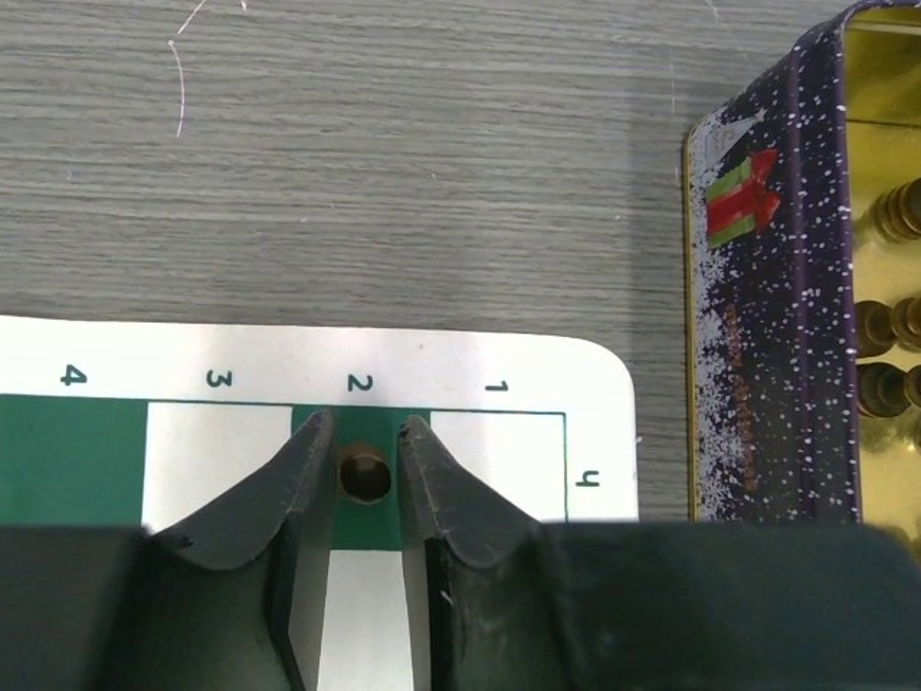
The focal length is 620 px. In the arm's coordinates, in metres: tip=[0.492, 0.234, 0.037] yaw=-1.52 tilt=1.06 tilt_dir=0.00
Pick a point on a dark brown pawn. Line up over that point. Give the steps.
Dark brown pawn: pixel (877, 337)
Spot straight below the gripper: (359, 433)
Offset right in the picture ≈ 0.138 m
Offset up in the picture ≈ 0.024 m
Picture right, in the arm's axes = (cos(yaw), sin(yaw)) = (cos(-1.52), sin(-1.52)) = (0.051, -0.999)
Picture up, in the arm's axes = (-sin(yaw), cos(yaw)) = (0.999, 0.051)
Move = offset right × picture right + offset up × picture up = 0.138 × (0.051, -0.999) + 0.024 × (0.999, 0.051) = (0.031, -0.137) m
Goal = tip + move = (0.492, 0.234) + (0.031, -0.137) = (0.523, 0.097) m
Distance to move = √(0.031² + (-0.137)²) = 0.140 m
Already lined up (within 0.02 m)? 0.140 ≥ 0.02, so no
